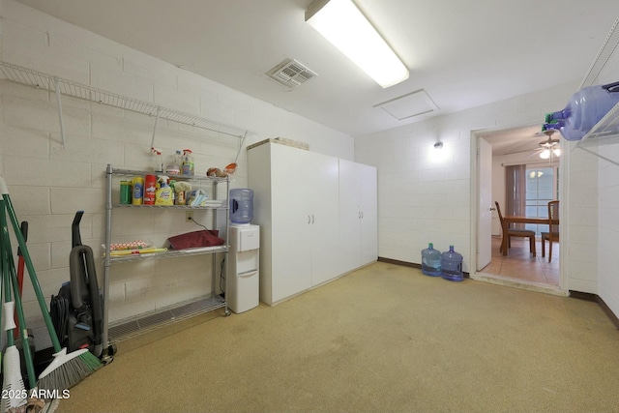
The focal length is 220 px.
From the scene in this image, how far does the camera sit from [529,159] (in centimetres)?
579

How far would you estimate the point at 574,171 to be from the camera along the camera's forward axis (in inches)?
94.3

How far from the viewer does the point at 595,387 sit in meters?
1.23

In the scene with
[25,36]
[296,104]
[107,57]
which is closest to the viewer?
[25,36]

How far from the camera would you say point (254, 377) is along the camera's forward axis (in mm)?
1344

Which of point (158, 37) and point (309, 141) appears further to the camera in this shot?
point (309, 141)

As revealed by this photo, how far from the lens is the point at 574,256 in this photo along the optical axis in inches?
94.7

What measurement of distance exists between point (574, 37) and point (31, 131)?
417 centimetres

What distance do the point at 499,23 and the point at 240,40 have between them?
6.63ft

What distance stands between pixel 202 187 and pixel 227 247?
0.72m

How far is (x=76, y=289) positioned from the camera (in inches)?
52.9

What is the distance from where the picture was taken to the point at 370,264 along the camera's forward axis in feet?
12.4

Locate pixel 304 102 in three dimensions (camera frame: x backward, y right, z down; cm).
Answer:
(-285, -7, -137)

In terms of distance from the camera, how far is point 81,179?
166cm

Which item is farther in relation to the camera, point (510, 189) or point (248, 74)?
point (510, 189)

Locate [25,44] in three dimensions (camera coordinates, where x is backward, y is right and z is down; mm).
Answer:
(-1479, -1930, -1098)

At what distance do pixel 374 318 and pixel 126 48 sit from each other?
3224 millimetres

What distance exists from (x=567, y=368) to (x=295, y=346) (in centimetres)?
175

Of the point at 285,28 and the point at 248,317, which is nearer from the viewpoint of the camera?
the point at 285,28

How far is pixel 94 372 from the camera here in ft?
4.51

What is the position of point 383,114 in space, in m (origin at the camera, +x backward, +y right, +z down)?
(-3.24, 1.10, -1.37)

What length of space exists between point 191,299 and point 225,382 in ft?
3.74

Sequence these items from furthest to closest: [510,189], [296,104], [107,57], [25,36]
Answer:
[510,189] > [296,104] > [107,57] > [25,36]
